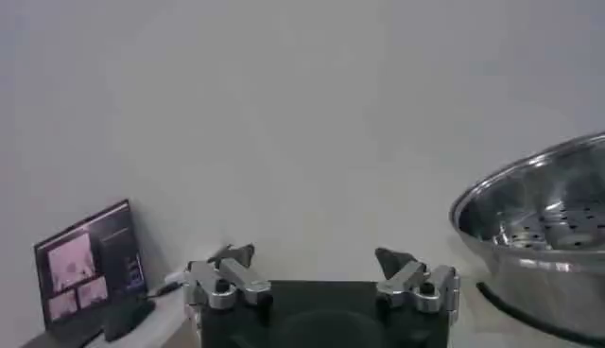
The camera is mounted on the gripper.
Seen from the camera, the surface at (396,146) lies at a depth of 676 mm.
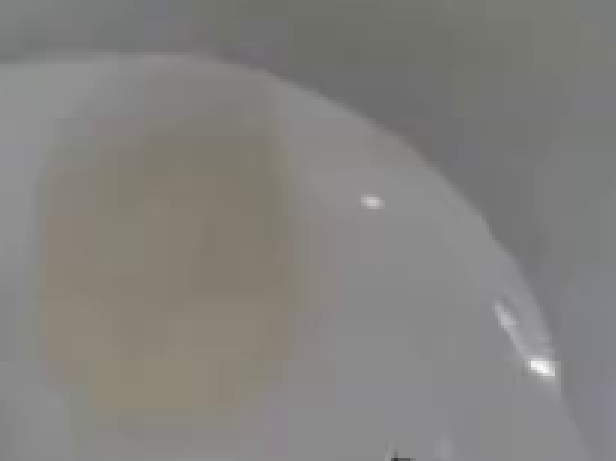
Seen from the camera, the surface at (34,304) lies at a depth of 287 mm.
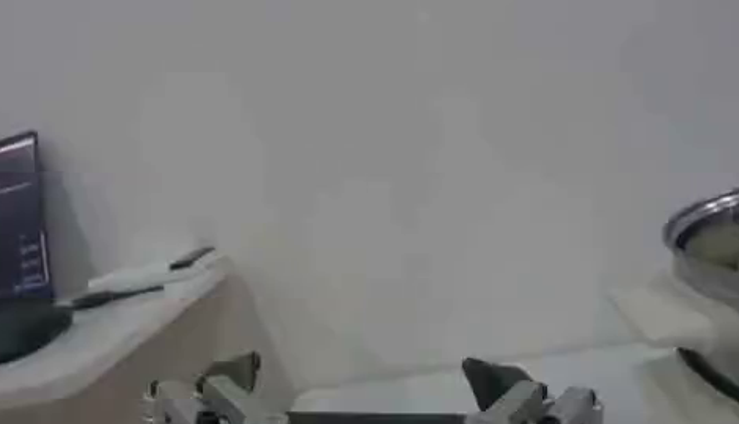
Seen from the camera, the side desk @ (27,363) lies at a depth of 456 mm.
